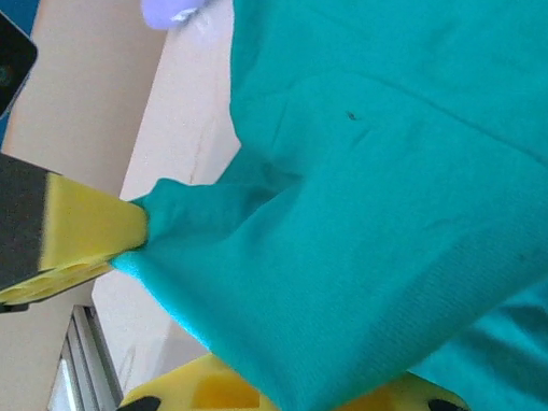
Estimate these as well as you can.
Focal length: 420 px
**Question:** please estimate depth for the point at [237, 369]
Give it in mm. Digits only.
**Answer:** 73

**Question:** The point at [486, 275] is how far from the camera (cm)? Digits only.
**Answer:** 7.3

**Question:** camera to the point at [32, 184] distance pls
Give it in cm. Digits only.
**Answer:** 15.2

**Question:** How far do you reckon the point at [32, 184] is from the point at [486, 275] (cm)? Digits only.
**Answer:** 14.7

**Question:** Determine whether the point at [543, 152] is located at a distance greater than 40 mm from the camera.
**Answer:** yep

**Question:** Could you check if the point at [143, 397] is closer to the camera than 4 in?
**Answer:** yep

